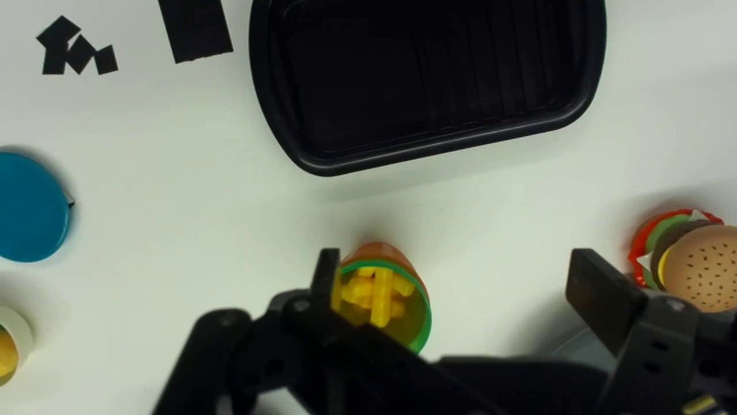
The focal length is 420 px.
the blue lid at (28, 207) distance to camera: 14.3 inches
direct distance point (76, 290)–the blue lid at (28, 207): 3.3 inches
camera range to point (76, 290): 15.4 inches
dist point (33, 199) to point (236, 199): 6.8 inches
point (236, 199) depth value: 14.3 inches
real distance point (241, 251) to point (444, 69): 9.1 inches
